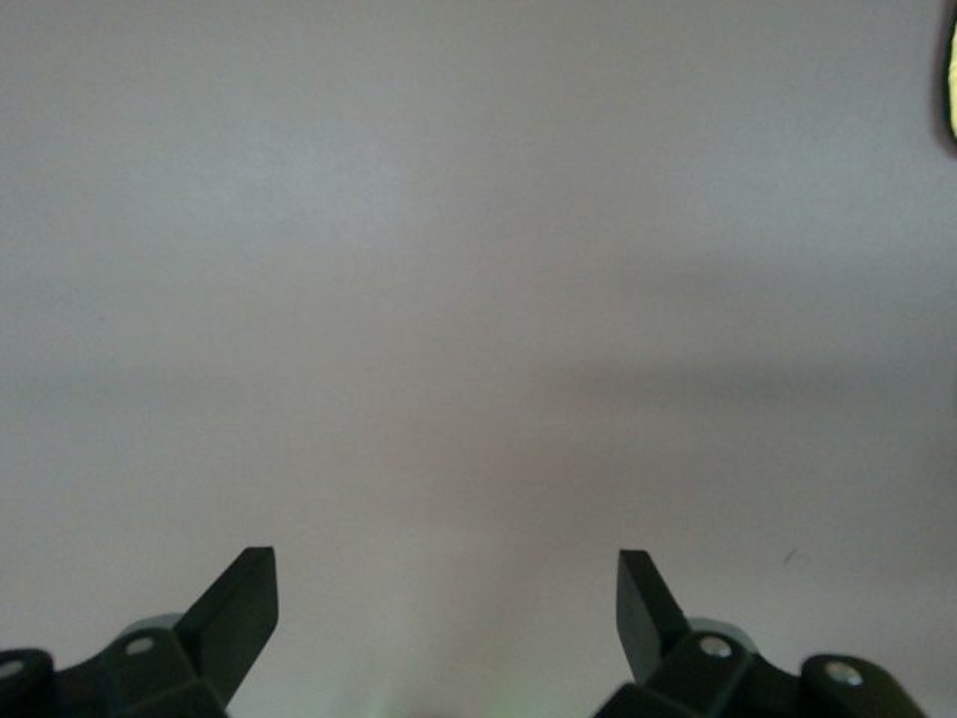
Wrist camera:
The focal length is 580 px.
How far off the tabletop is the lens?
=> 22.1 inches.
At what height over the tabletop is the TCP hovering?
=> 16.4 inches.
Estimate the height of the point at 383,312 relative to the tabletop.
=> 0.0 inches.
